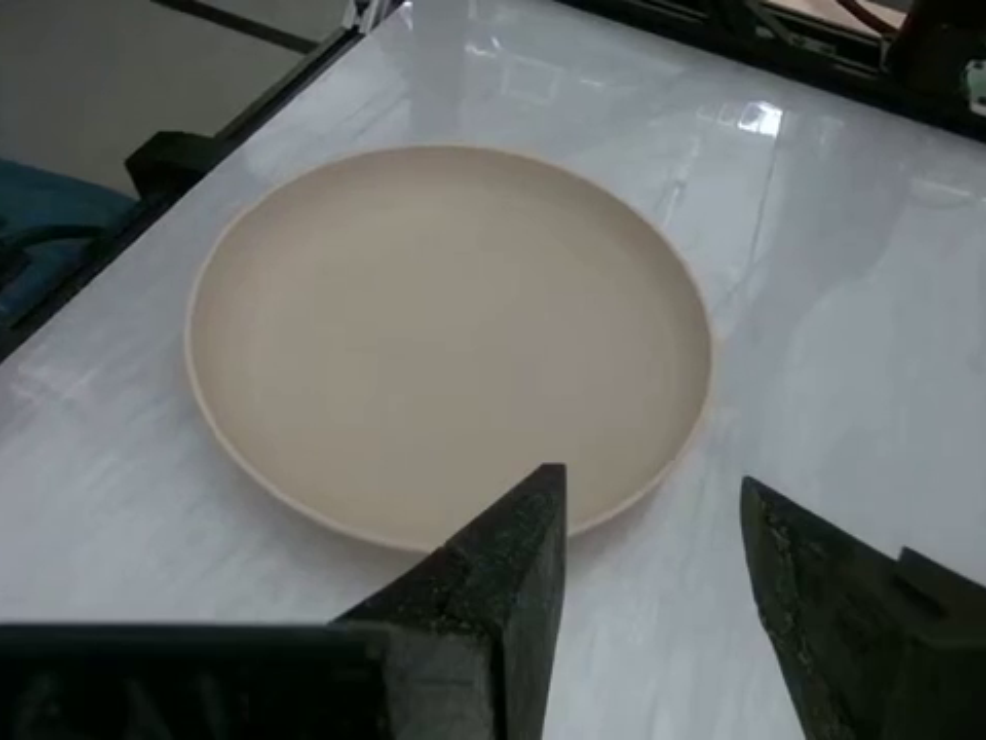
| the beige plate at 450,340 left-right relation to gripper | Left. |
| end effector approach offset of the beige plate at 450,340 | 16.7 cm. |
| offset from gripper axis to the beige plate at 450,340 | Left: 6.4 cm / down: 2.8 cm. |
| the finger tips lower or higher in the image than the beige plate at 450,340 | Lower. |
